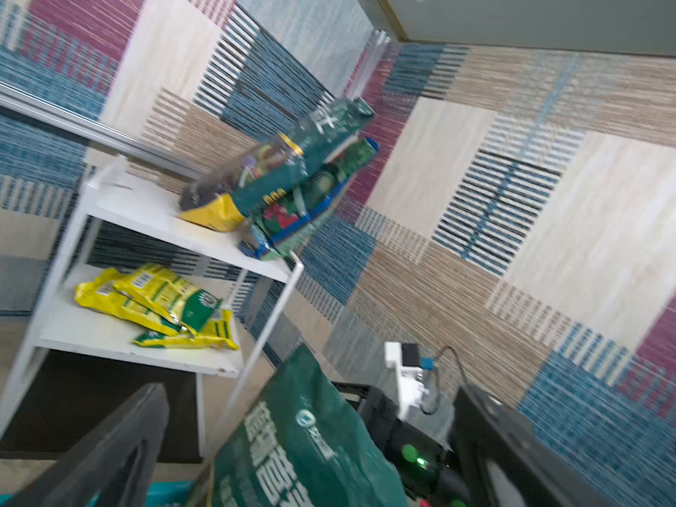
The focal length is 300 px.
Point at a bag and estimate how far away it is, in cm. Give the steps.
Location: (226, 195)
Edge pixels: (187, 220), (373, 112)
Size in pixels = sqrt((373 - 187)**2 + (220 - 112)**2) = 215 px
Actual size ~ 30.4 cm
Distance from the camera = focal length * actual size / size in pixels = 300 * 30.4 / 215 = 42.4 cm
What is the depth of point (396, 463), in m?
0.312
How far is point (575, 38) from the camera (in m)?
0.536
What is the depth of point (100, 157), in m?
0.602
